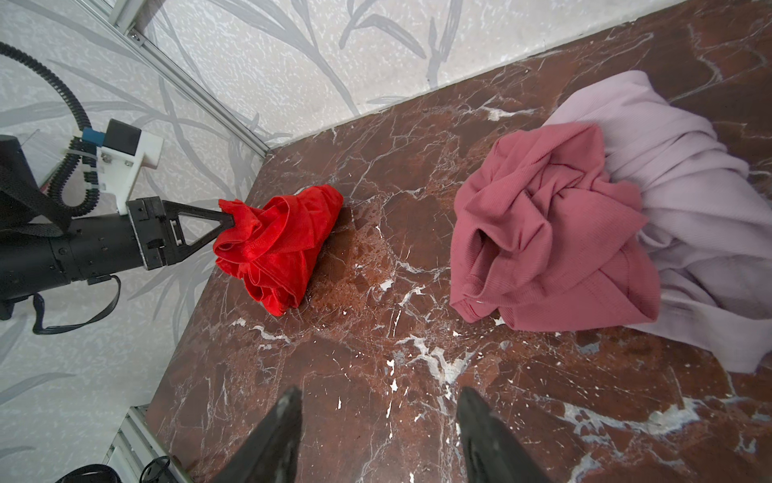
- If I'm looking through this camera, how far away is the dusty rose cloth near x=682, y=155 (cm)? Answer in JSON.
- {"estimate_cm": 21.6}
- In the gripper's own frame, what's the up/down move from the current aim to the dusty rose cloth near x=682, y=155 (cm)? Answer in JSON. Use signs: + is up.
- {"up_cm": 4.9}
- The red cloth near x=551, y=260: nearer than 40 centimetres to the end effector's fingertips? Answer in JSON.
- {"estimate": true}
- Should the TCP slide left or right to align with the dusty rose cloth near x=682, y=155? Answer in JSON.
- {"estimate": "right"}
